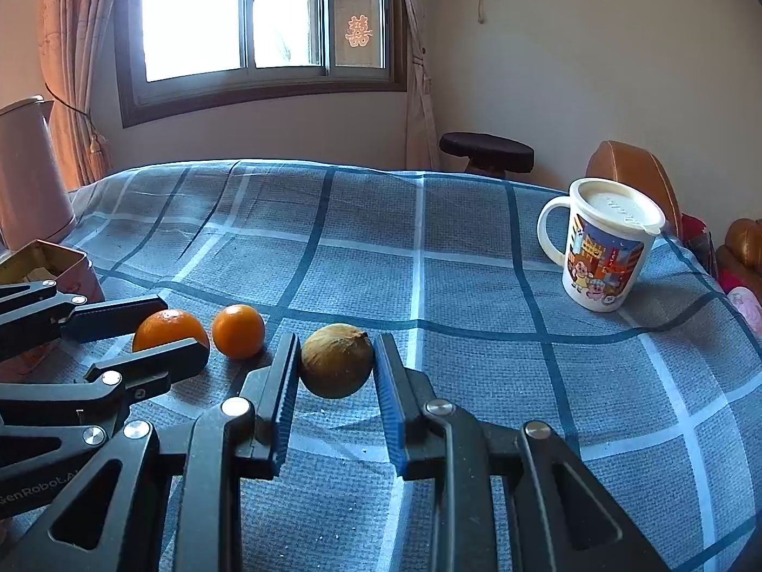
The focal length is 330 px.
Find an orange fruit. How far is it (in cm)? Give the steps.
Location: (238, 327)
Edges: (238, 304), (238, 359)
Apparent size = 359 - 304 = 55 px
Actual size ≈ 3.5 cm
Distance from the camera = focal length × actual size / apparent size = 330 × 3.5 / 55 = 21.0 cm
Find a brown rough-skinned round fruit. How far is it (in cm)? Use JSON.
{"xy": [336, 359], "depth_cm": 10.6}
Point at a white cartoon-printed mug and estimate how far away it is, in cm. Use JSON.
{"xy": [616, 224], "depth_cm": 18.3}
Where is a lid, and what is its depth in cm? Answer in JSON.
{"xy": [592, 193], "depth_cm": 23.0}
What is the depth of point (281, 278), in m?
0.291
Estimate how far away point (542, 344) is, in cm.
20.5
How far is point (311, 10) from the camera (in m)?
1.454
